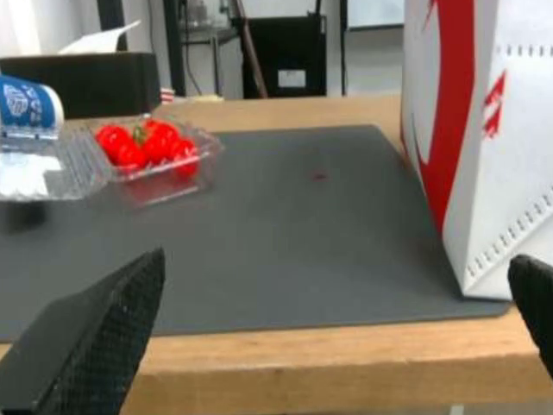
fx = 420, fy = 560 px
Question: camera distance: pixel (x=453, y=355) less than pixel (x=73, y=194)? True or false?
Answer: True.

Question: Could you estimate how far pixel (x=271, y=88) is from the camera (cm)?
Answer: Roughly 284.8 centimetres.

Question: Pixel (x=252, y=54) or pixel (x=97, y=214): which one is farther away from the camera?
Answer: Pixel (x=252, y=54).

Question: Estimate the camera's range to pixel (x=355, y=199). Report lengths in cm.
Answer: Roughly 35.4 centimetres.

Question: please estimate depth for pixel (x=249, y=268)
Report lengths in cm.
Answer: Roughly 26.7 centimetres.

